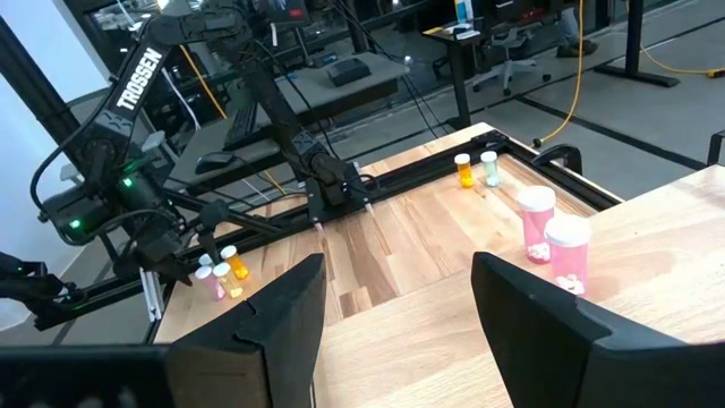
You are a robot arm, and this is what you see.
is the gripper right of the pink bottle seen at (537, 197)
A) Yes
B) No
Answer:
B) No
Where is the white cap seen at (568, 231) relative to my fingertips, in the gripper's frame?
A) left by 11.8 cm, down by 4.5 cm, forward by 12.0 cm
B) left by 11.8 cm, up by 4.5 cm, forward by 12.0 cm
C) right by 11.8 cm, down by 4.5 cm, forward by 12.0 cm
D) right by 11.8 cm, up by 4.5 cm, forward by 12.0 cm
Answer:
C) right by 11.8 cm, down by 4.5 cm, forward by 12.0 cm
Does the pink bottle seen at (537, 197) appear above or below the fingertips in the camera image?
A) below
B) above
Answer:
B) above
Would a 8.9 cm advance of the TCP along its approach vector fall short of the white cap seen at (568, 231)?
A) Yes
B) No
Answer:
A) Yes
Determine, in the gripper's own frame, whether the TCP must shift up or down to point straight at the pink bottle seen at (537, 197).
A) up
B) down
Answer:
B) down
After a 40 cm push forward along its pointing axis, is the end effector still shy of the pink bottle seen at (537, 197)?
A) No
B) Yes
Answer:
A) No
